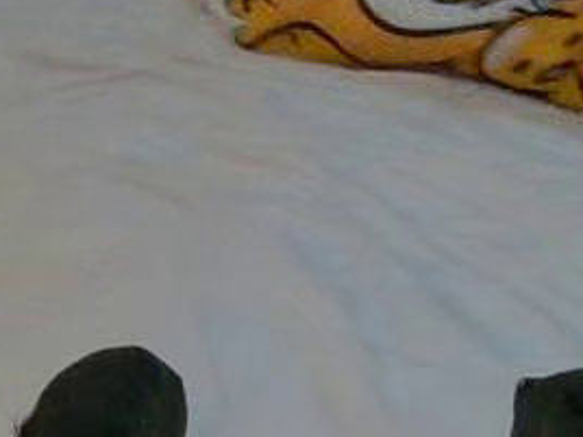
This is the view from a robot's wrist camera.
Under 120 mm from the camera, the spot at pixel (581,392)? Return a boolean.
True
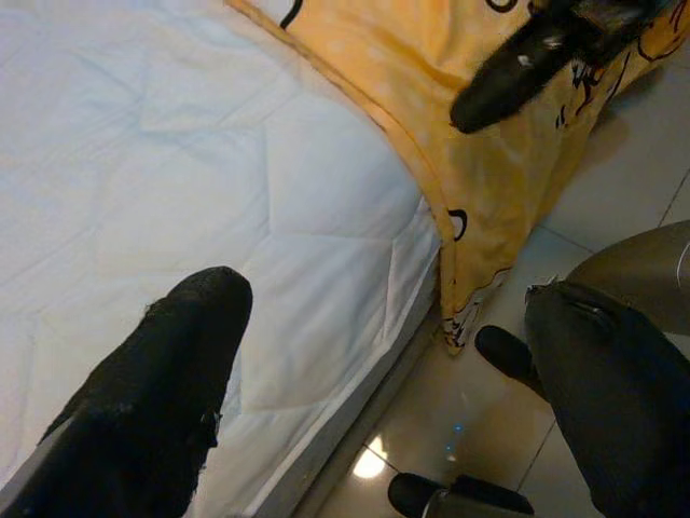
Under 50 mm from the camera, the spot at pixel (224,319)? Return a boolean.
False
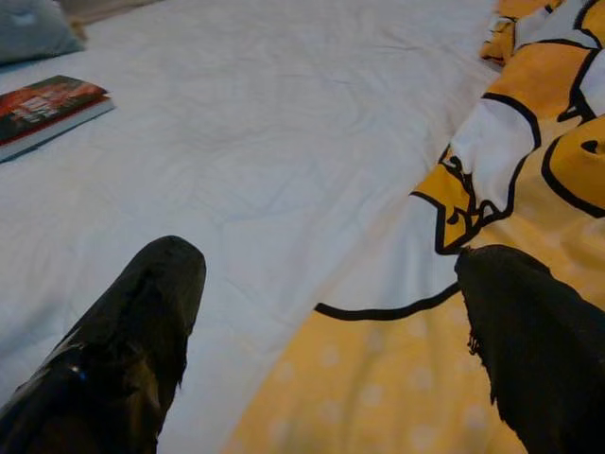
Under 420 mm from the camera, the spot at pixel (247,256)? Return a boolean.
True
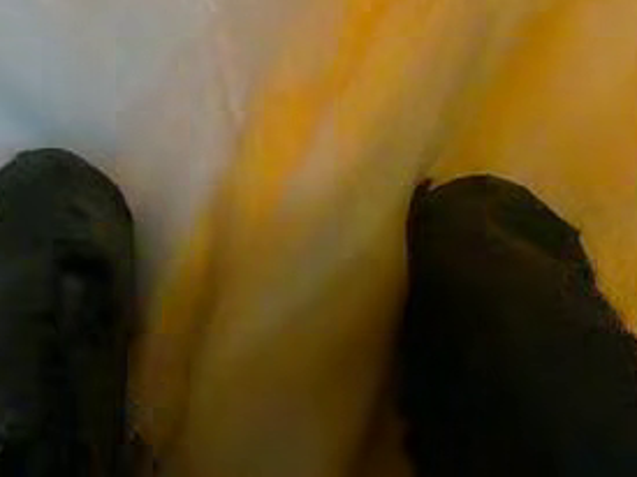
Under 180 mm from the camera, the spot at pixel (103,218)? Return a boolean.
True
